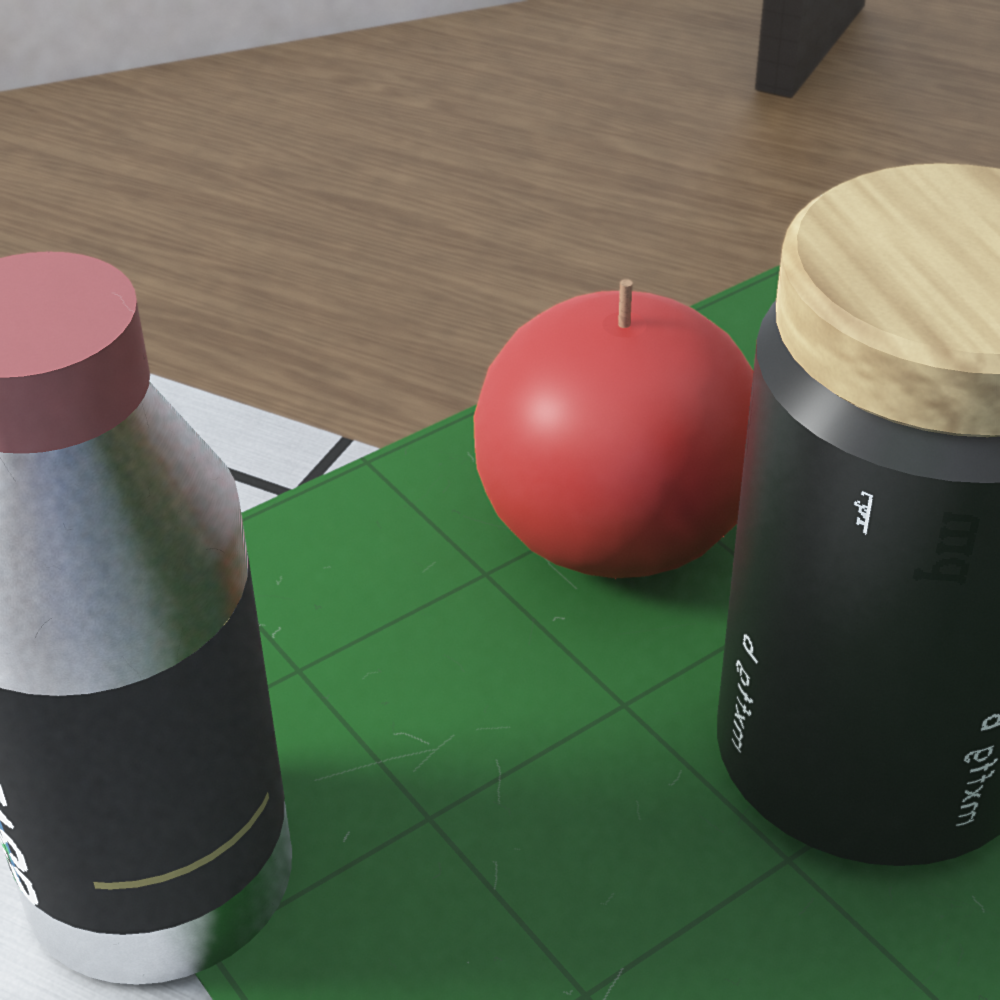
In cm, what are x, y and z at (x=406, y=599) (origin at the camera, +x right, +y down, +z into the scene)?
(-2.0, 2.2, 37.3)

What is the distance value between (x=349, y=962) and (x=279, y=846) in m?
0.02

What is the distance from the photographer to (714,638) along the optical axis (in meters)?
0.36

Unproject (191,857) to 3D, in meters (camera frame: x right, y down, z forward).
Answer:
(-0.051, 0.059, 0.284)

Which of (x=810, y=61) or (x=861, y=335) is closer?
(x=861, y=335)

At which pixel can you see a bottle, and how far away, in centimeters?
(124,649), 24.9 centimeters

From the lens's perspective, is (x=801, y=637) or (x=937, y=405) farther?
(x=801, y=637)

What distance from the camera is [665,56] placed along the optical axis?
2.59 meters

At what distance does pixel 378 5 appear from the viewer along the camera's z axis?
2.66m

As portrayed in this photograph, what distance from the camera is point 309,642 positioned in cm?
36.4

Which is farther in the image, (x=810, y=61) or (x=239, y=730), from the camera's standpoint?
(x=810, y=61)

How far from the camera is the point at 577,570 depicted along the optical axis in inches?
14.26

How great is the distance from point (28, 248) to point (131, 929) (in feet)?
6.69

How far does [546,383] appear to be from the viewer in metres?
0.34

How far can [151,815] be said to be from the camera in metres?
0.27

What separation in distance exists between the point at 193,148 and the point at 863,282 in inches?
88.46

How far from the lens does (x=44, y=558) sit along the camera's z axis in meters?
0.24

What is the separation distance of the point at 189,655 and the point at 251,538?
0.13 meters
